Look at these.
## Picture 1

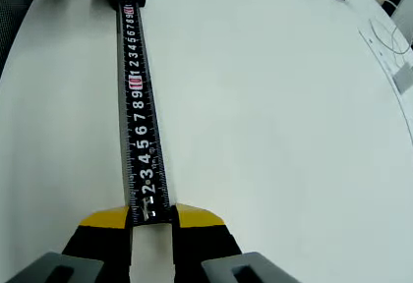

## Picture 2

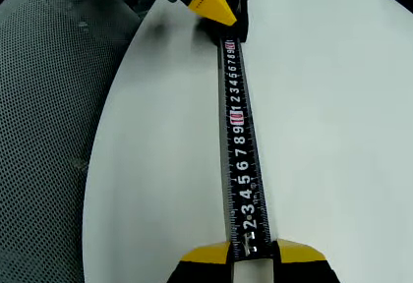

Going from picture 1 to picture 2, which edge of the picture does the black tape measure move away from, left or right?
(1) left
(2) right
1

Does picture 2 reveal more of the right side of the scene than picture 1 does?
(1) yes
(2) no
2

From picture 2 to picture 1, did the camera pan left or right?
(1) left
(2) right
2

